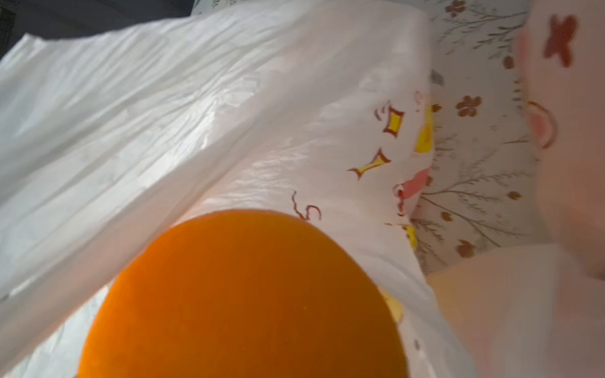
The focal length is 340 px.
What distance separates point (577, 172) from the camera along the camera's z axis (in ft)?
0.560

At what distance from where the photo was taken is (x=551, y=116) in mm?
173

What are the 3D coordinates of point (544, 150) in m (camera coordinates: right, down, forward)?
(0.112, -0.018, 0.183)

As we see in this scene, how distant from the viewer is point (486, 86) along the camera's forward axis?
0.275 m

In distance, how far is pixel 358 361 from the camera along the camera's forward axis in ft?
0.221

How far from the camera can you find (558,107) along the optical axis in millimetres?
167

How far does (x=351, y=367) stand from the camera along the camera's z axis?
0.218 feet

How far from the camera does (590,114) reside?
15.5 centimetres

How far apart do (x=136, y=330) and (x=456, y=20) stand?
1.042 ft

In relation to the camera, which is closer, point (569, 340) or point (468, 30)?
point (569, 340)

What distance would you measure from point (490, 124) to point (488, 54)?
5.1 centimetres

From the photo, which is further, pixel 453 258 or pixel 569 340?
pixel 453 258

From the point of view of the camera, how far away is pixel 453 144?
28.4 centimetres

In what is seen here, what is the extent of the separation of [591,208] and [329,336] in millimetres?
161

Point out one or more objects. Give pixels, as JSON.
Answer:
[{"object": "orange", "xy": [244, 330]}]

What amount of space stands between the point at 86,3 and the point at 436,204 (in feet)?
2.024

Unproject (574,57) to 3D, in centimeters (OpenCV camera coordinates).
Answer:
(10.6, -4.9, 15.2)
